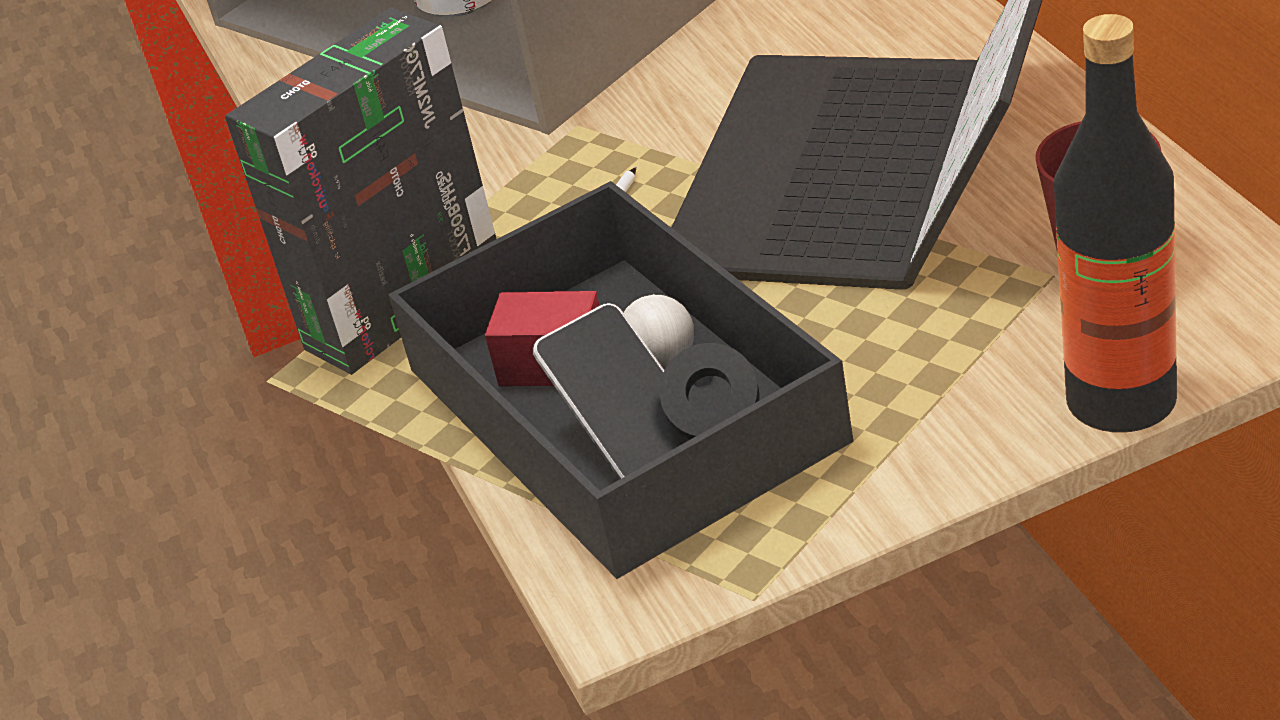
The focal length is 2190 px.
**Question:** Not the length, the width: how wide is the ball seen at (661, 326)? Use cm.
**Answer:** That'd be about 4 cm.

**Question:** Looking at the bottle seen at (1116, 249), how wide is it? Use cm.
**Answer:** 7 cm wide.

